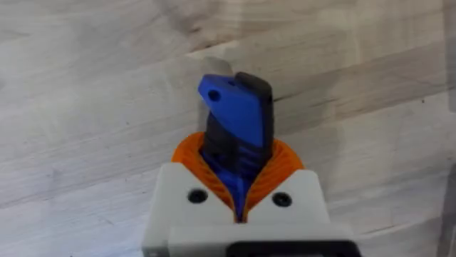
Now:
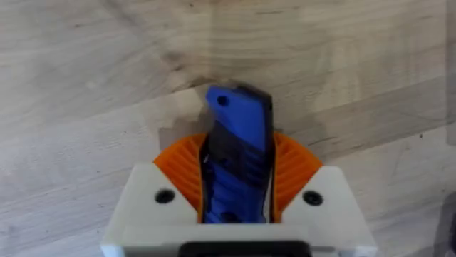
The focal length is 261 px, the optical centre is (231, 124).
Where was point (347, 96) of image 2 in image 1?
[348, 59]
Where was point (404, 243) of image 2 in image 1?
[410, 212]
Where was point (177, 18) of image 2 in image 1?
out of view
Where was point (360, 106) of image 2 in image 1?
[362, 68]
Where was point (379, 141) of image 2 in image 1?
[381, 104]
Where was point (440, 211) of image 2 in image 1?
[447, 180]
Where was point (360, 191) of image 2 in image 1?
[364, 154]
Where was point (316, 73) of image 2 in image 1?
[319, 37]
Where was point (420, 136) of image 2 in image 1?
[422, 101]
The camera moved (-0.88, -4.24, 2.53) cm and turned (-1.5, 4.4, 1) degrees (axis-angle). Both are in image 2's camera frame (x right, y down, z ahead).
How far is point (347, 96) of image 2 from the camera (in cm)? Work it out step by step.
Same point in image 1: (348, 59)
Lens distortion: small
Corrected for the turn = (348, 59) rotated by (1.5, -4.4, -1) degrees = (324, 52)
Disparity in y = 52 - 96 = -44 px
Pixels from centre = 52 - 124 = -72 px
Depth = (focal length * move down - pixels from centre * move ahead) / disparity = (261 * (-4.24) - (-72) * 2.53) / (-44) = (-1106.64 - (-182.16)) / (-44) = -924.48 / (-44) = 21.0 cm
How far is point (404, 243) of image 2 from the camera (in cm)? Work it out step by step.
Same point in image 1: (410, 212)
Lens distortion: small
Corrected for the turn = (410, 212) rotated by (1.5, -4.4, -1) degrees = (382, 198)
Disparity in y = 198 - 243 = -45 px
Pixels from centre = 198 - 124 = 74 px
Depth = (focal length * move down - pixels from centre * move ahead) / disparity = (261 * (-4.24) - 74 * 2.53) / (-45) = (-1106.64 - 187.22) / (-45) = -1293.86 / (-45) = 28.8 cm
